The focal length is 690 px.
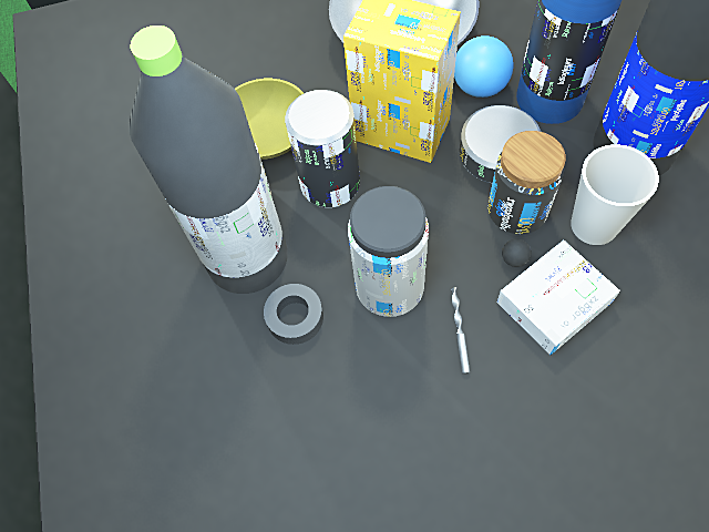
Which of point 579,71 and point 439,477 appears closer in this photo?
point 439,477

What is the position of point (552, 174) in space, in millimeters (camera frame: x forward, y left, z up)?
(630, -181, 83)

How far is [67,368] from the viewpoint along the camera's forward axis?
68.4 cm

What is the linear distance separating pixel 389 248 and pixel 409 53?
0.632 ft

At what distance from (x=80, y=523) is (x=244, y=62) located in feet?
1.798

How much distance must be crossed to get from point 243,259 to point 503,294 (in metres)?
0.250

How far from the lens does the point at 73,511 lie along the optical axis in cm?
62.2

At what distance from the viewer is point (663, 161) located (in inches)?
28.03

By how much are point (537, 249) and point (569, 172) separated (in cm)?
10.4

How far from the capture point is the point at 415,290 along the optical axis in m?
0.651

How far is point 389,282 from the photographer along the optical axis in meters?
0.608

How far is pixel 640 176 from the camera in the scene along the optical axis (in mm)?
657

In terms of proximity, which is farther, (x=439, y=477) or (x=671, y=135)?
(x=671, y=135)

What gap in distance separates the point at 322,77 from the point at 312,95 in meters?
0.180

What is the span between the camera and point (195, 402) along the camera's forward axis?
0.660 metres

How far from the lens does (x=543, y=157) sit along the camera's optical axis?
0.638m

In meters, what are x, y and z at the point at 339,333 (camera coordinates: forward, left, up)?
(0.683, 0.015, -0.067)

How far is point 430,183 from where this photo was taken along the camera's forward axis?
75.4 centimetres

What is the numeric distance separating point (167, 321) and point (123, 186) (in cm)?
18.1

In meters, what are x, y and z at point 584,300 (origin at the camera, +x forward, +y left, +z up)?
(0.652, -0.217, -0.033)
